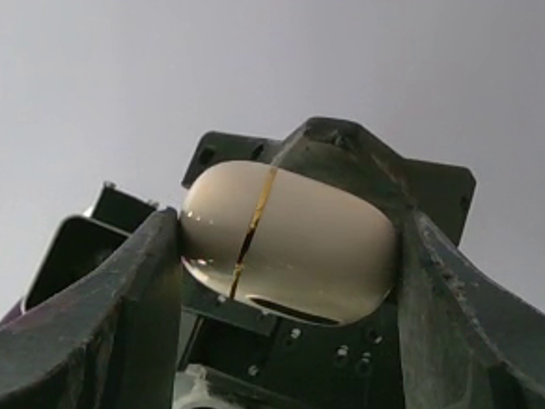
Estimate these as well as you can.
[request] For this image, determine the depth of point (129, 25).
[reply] About 67.8 cm.
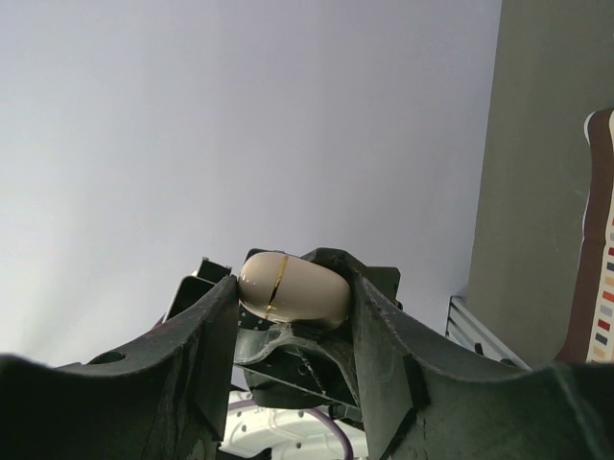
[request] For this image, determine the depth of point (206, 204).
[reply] About 68.4 cm.
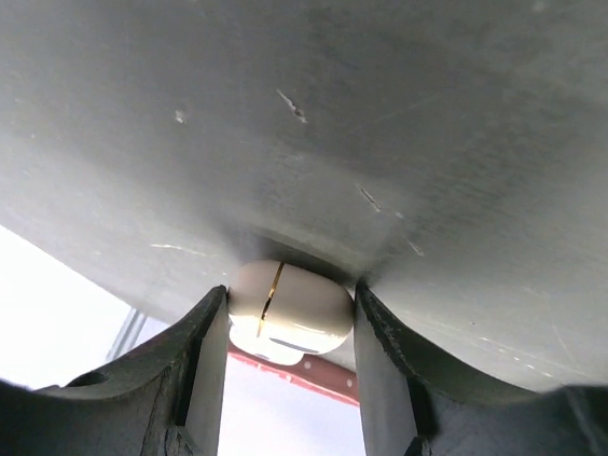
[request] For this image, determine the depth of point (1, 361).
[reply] About 50.4 cm.
